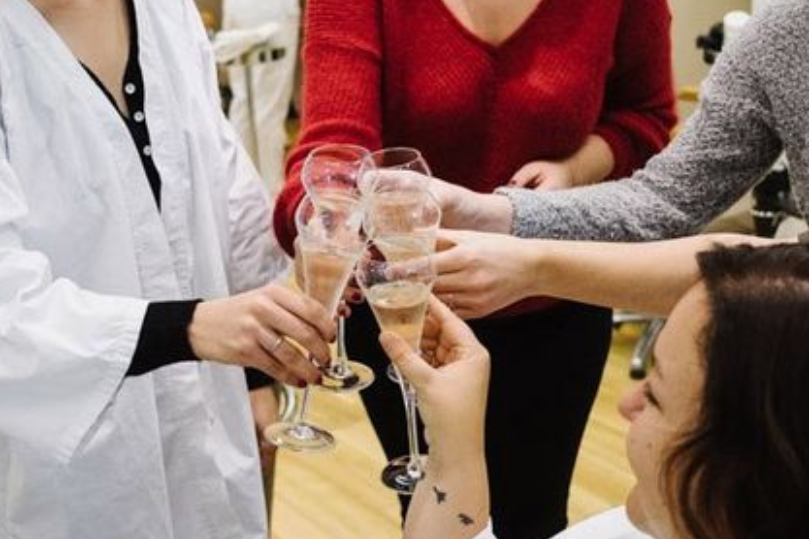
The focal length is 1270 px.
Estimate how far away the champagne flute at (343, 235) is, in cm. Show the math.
Opposite edges: (333, 145), (335, 390)
Physical size ~ 31.1 cm
Apparent size = sqrt((335 - 333)**2 + (390 - 145)**2) = 245 px
Distance = focal length * physical size / apparent size = 1270 * 31.1 / 245 = 161.2 cm
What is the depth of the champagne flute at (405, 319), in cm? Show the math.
Opposite edges: (396, 259), (396, 494)
Physical size ~ 27.0 cm
Apparent size = 494 - 259 = 235 px
Distance = focal length * physical size / apparent size = 1270 * 27.0 / 235 = 145.9 cm
